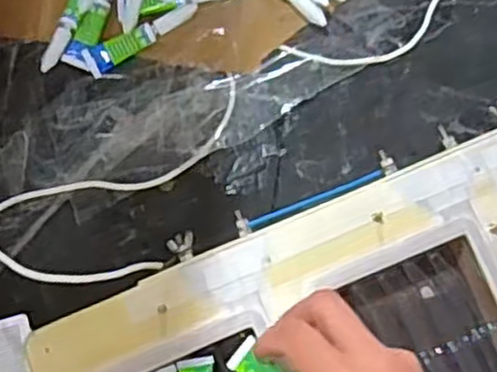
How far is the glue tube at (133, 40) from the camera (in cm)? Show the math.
Edges: (84, 67), (196, 12)
Real span ~ 8.4 cm
Apparent span = sqrt((196 - 84)**2 + (67 - 12)**2) = 125 px
Focal length ~ 740 px
Depth = focal length * real span / apparent span = 740 * 8.4 / 125 = 49.7 cm
